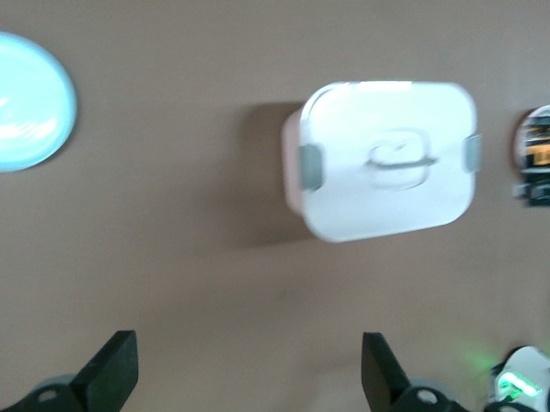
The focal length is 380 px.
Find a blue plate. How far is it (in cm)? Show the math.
Location: (15, 92)
Opposite edges: (15, 35), (15, 170)
Size in the image = 170 - 35 = 135 px
Physical size ≈ 18.7 cm
Depth = focal length * physical size / size in the image = 380 * 18.7 / 135 = 52.6 cm
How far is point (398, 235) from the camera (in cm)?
82.0
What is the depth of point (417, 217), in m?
0.640
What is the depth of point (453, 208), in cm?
66.5
